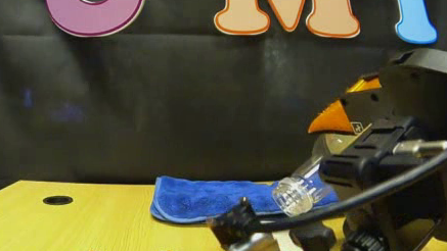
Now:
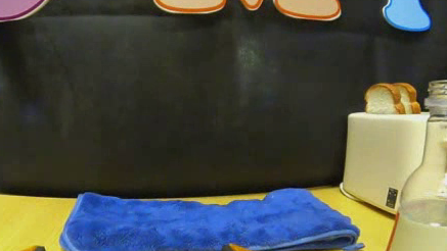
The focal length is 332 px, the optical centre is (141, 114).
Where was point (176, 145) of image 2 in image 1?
[230, 139]
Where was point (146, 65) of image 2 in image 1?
[207, 75]
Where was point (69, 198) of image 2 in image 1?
[139, 184]
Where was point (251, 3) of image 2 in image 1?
[288, 25]
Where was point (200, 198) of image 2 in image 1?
[251, 180]
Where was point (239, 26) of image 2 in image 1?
[279, 43]
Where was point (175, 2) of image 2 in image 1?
[231, 26]
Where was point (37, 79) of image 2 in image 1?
[117, 85]
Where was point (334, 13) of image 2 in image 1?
[355, 31]
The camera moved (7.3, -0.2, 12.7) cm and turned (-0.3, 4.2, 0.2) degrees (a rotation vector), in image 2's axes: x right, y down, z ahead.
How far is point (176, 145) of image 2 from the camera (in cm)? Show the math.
Same point in image 1: (230, 139)
Lens distortion: too large to triangulate
Depth ≈ 53.1 cm
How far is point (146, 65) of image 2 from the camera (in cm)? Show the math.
Same point in image 1: (207, 75)
Lens distortion: too large to triangulate
Depth ≈ 50.7 cm
